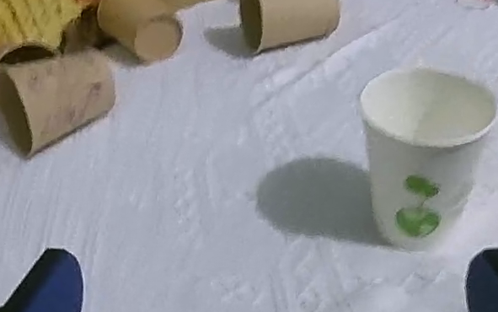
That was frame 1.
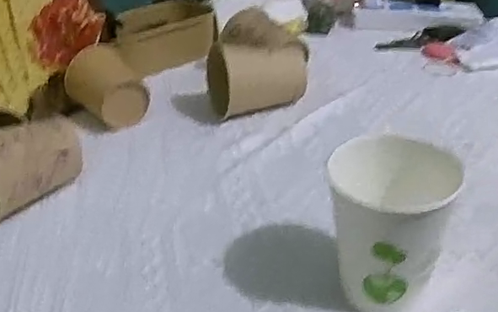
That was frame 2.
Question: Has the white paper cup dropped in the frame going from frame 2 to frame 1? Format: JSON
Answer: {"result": "no"}

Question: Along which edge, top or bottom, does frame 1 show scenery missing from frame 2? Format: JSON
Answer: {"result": "bottom"}

